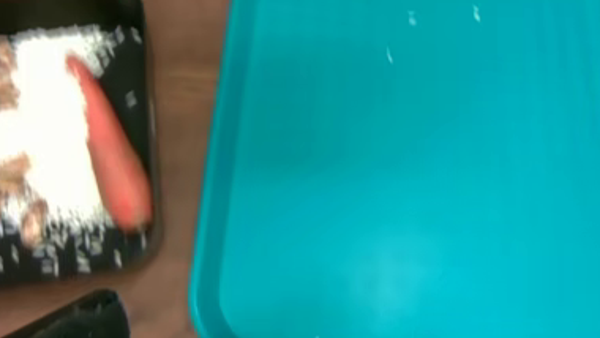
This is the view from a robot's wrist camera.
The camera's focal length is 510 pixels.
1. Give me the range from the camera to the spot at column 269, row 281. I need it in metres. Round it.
approx. 0.32 metres
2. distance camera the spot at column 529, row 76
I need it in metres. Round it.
approx. 0.36 metres
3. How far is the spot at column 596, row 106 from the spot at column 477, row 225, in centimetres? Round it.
approx. 13 centimetres
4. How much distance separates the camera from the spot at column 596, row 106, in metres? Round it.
approx. 0.35 metres
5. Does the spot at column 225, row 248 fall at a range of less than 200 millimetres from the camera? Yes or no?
no
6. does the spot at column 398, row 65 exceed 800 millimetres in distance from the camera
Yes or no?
no
